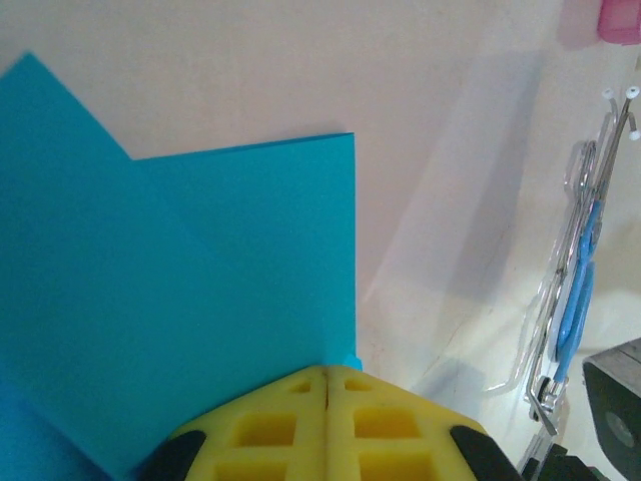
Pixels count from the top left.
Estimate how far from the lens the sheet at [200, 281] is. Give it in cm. 6.5
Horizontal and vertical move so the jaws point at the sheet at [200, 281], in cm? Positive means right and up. [-2.1, 3.8]
